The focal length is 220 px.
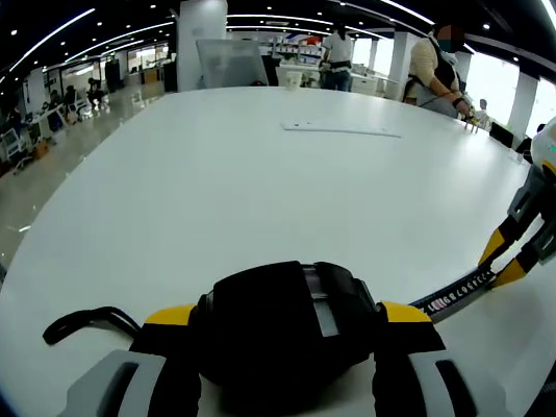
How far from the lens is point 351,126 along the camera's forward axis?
50.5 cm

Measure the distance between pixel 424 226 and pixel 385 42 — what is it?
6918 millimetres

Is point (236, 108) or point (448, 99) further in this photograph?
point (448, 99)

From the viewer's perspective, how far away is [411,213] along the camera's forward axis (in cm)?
24.9

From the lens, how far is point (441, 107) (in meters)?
1.03

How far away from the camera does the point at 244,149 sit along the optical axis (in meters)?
0.36

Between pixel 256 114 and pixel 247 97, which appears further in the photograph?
pixel 247 97

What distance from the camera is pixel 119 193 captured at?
255mm

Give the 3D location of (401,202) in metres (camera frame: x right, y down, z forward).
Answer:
(0.166, -0.007, 0.265)

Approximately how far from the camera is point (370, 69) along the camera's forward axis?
193.75 inches

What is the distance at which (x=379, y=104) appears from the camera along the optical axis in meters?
0.83

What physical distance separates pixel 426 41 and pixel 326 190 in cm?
152.4

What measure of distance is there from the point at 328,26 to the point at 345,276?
716.1 cm

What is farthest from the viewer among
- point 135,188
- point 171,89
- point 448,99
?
point 171,89

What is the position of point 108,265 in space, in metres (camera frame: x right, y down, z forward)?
(-0.170, 0.057, 0.167)

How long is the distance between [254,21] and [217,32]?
2104 millimetres

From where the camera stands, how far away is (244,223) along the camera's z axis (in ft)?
0.74

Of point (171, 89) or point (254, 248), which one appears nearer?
point (254, 248)

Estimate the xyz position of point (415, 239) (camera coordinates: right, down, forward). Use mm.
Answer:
(155, 36, 213)

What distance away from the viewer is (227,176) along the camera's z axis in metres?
0.29

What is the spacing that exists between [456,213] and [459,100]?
1.21m

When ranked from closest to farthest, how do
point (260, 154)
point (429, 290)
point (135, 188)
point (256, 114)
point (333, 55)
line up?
1. point (429, 290)
2. point (135, 188)
3. point (260, 154)
4. point (256, 114)
5. point (333, 55)

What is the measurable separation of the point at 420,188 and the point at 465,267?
16.0 centimetres
